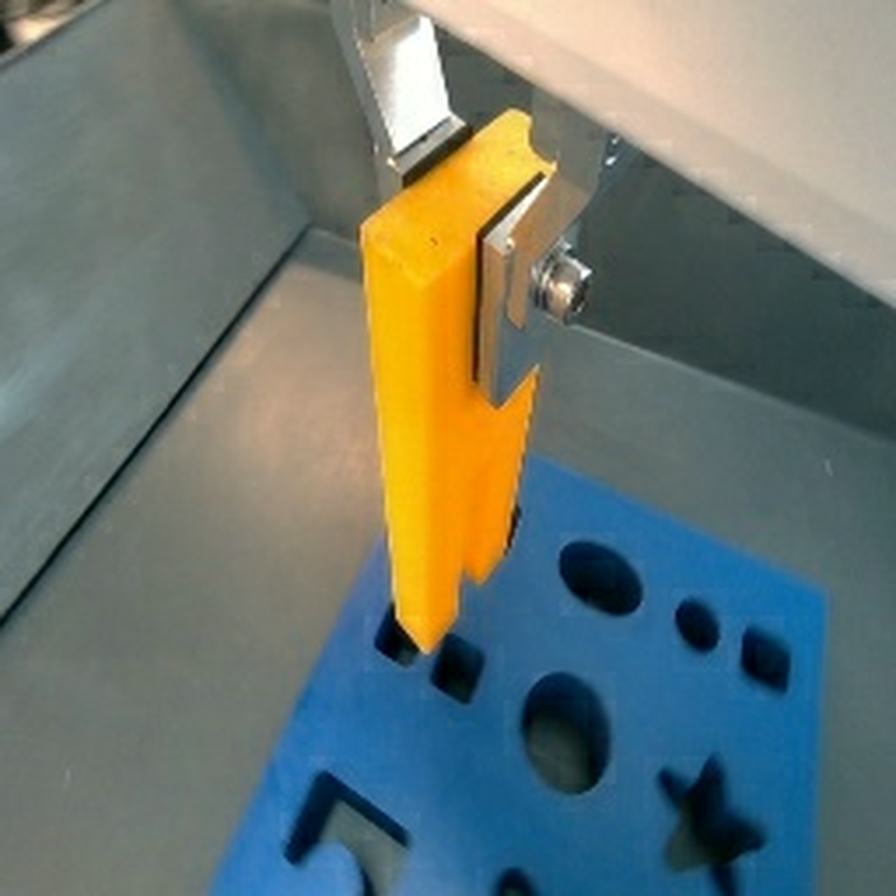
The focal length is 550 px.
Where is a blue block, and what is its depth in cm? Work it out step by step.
Location: (621, 659)
Edge pixels: (313, 677), (820, 677)
Apparent span = 820 - 313 = 507 px
Physical span ≈ 24.9 cm
Distance from the camera = focal length · physical span / apparent span = 550 · 24.9 / 507 = 27.0 cm
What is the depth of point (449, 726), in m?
0.260
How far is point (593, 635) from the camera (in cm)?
27.8
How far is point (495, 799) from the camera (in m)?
0.245
